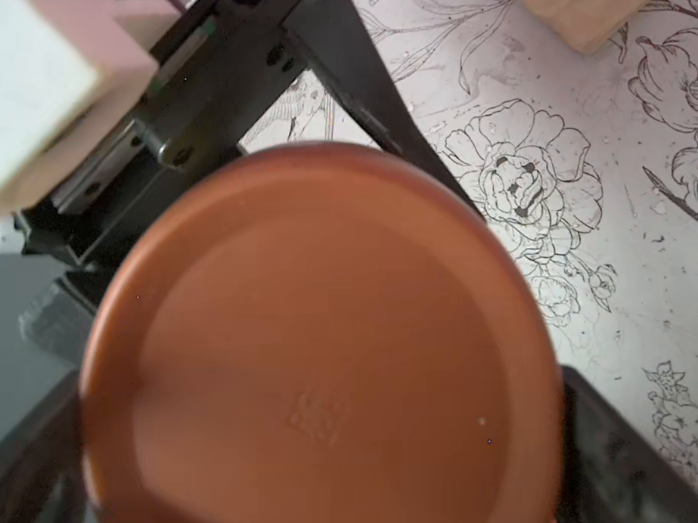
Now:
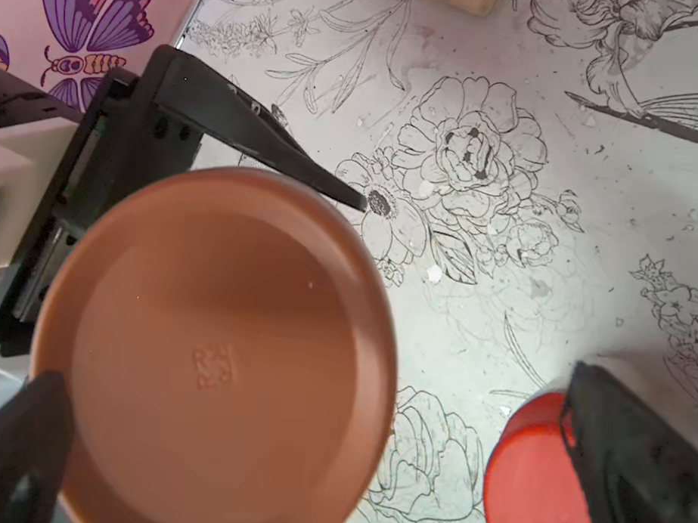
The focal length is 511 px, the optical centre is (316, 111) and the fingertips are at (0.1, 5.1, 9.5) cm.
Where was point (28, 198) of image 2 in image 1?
[129, 100]
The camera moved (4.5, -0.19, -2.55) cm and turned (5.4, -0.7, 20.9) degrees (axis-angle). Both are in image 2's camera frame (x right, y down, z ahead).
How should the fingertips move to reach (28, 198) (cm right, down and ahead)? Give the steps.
Match in image 1: (129, 100)
Lens distortion: small
Without the rotation = (129, 100) rotated by (-5.4, 0.7, -20.9) degrees = (151, 214)
Parallax in x = 151 - 28 = 123 px
Pixels from centre = 151 - 316 = -165 px
Depth = (focal length * move right - pixels from centre * move ahead) / parallax = (511 * 4.5 - (-165) * (-2.55)) / 123 = (2299.5 - 420.75) / 123 = 1878.75 / 123 = 15.3 cm
Right of the camera ≈ -8.6 cm
Down from the camera ≈ 2.4 cm
From the fingertips = (right, down, depth) - fingertips = (-8.6, 2.4, 15.3) - (0.1, 5.1, 9.5) = (-8.7, -2.7, 5.8) cm
Would closing now pinch that exact spot? no
